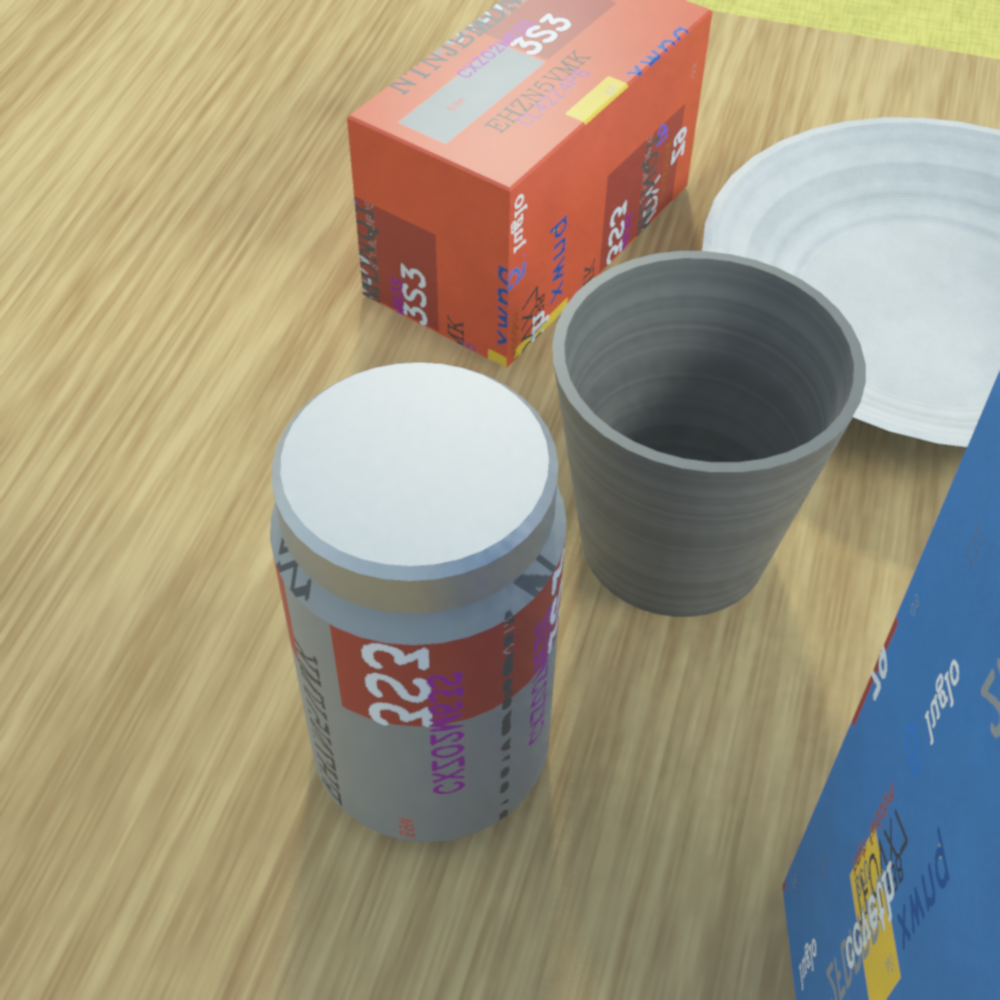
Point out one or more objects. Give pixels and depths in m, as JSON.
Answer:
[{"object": "box", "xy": [524, 161], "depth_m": 0.397}]

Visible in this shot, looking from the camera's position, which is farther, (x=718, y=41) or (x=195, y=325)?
(x=718, y=41)

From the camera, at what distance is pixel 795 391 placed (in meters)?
0.371

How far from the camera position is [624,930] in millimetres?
326

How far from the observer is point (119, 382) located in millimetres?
440

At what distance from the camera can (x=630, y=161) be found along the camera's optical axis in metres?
0.451

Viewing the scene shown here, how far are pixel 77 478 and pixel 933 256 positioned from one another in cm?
30.0

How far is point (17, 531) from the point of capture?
40.1 cm

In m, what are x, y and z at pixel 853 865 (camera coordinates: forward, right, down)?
(0.267, 0.070, 0.072)

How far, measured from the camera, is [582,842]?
13.40 inches

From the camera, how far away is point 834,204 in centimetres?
48.7

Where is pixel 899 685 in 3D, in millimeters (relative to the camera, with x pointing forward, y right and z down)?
(239, 71, 33)

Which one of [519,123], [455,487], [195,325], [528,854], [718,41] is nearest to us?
[455,487]

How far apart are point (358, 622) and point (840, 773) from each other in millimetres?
104

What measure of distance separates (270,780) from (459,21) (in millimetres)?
360

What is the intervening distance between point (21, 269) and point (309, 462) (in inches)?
10.01

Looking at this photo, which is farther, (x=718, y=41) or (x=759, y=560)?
(x=718, y=41)

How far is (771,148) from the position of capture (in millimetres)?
483
